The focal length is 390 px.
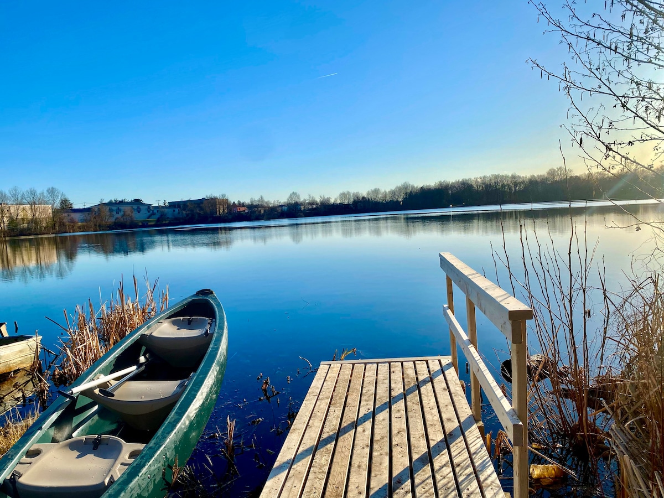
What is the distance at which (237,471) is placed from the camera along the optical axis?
12.8 feet

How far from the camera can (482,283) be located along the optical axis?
92.6 inches

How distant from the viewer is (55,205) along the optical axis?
66.6 m

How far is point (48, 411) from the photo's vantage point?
3342mm

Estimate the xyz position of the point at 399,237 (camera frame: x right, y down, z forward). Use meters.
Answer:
(4.65, -0.79, 27.08)

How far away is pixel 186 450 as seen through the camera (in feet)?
11.1

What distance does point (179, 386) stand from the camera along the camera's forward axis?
160 inches

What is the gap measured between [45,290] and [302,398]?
48.2ft

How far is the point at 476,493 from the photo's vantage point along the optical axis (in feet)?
6.48

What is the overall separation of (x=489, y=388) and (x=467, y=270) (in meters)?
0.96

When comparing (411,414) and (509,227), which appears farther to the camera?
(509,227)

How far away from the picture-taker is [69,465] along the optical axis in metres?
2.78

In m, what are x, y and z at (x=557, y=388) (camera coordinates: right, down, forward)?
(2.10, 1.30, 3.65)

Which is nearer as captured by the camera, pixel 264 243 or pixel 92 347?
pixel 92 347

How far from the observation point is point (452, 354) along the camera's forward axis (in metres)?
3.88

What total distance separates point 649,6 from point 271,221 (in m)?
74.4

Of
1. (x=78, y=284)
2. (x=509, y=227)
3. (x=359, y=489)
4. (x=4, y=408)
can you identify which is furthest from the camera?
(x=509, y=227)

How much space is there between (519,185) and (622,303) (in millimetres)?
43325

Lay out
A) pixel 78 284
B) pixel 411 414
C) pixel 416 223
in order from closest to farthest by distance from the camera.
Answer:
pixel 411 414
pixel 78 284
pixel 416 223

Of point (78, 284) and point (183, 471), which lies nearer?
point (183, 471)

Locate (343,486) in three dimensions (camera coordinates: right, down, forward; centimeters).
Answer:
(6, 127, 210)

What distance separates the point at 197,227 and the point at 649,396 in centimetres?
7240

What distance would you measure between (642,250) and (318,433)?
15.1 metres
